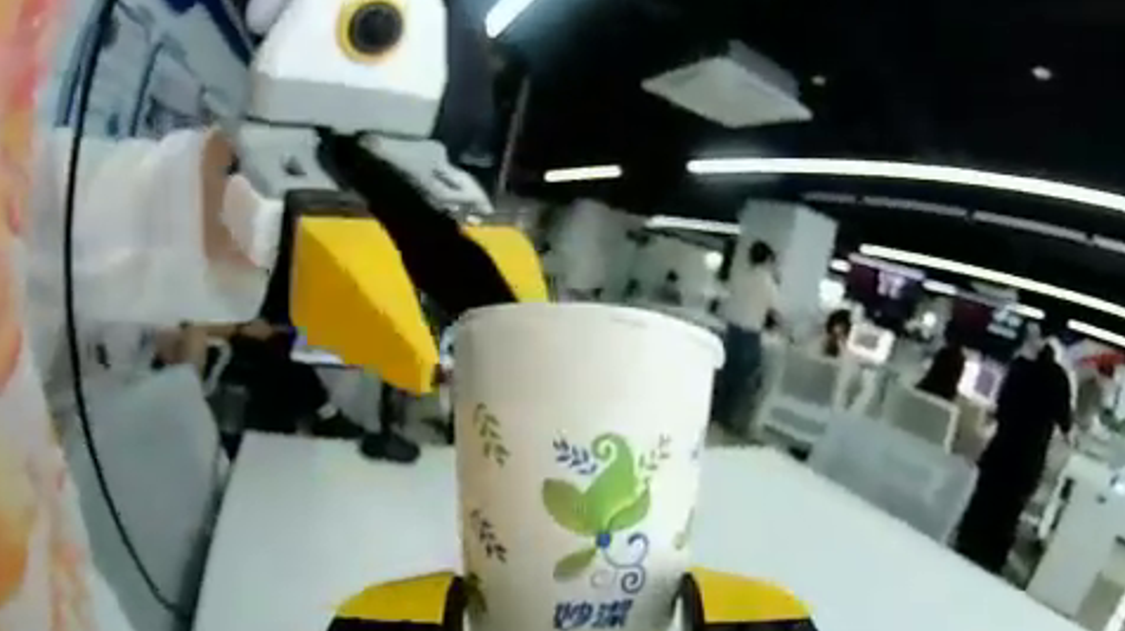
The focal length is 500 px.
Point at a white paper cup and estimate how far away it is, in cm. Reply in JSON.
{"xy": [584, 400], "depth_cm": 8.7}
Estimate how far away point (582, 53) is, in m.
3.405
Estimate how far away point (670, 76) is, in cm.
303.7
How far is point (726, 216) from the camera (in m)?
4.923
